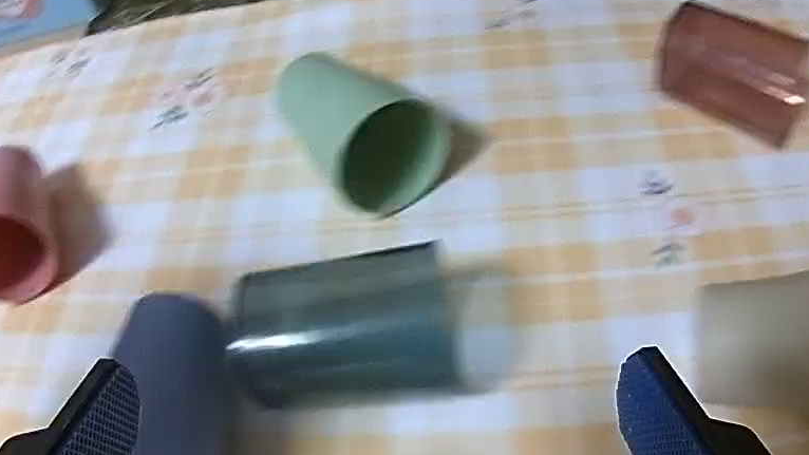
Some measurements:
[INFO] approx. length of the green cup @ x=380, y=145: 11.6cm
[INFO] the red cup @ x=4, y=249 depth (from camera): 39.6cm
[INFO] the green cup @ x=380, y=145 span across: 6.1cm
